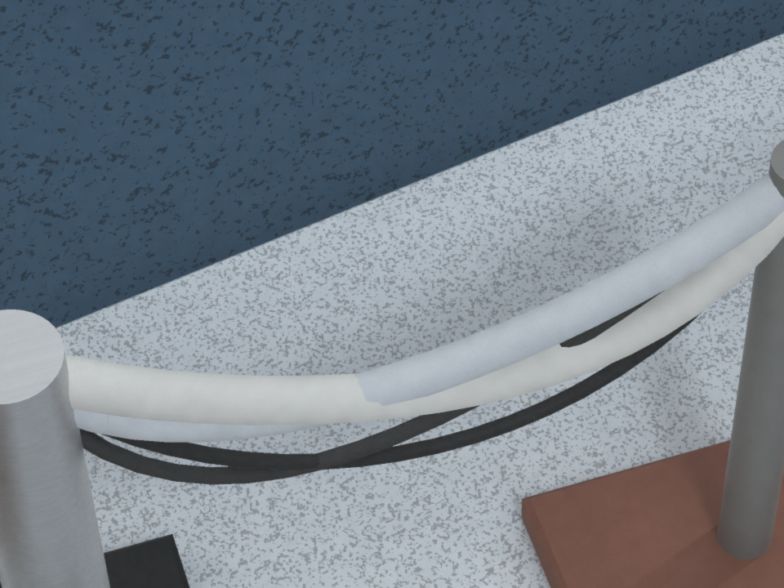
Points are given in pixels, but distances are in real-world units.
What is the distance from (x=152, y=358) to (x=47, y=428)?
247mm

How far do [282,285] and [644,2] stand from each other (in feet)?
1.164

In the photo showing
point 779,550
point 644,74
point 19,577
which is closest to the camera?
point 19,577

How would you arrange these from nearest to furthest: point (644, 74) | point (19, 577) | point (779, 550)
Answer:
point (19, 577), point (779, 550), point (644, 74)

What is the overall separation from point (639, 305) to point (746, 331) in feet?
0.163

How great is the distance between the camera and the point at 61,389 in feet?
2.193

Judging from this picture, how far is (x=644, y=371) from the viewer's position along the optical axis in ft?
2.990

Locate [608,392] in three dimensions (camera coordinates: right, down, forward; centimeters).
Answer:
(7.3, 3.3, 90.6)

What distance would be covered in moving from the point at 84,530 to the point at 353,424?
0.648ft

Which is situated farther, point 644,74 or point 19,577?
point 644,74

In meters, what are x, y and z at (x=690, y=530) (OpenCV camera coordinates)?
(0.095, 0.075, 0.854)

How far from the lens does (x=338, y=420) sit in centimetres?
72.1

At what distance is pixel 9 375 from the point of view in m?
0.663

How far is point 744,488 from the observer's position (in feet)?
2.681

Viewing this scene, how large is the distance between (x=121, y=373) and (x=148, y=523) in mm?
200

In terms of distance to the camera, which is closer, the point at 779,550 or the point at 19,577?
the point at 19,577

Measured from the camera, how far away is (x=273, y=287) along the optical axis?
0.936 metres

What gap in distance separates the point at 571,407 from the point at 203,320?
0.131 meters

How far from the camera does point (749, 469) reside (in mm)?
809

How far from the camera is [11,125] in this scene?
1089mm

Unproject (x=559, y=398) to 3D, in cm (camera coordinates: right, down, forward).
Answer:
(4.7, 3.0, 75.7)

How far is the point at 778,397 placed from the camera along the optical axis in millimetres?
778

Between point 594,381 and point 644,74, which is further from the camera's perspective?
point 644,74
